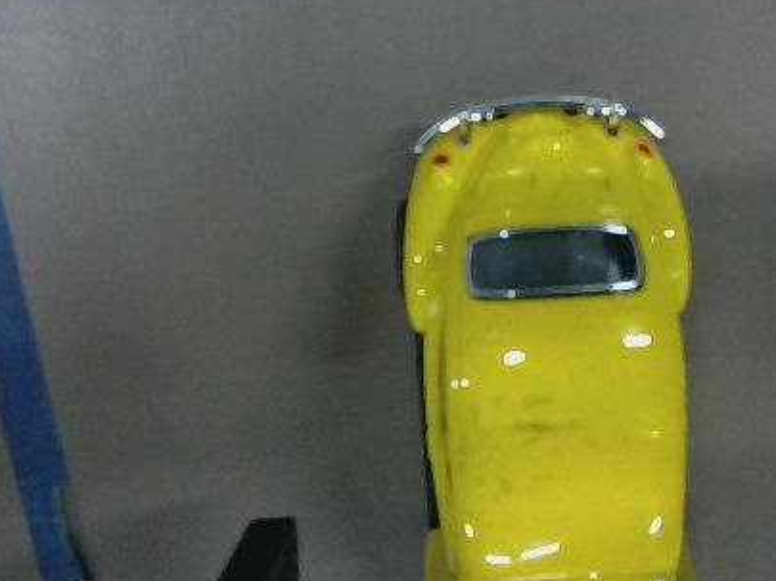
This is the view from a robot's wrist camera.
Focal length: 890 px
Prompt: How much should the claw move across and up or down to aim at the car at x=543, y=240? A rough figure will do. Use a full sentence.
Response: Lining the jaws up with the car at x=543, y=240 requires a translation of 0 inches left and 2 inches up.

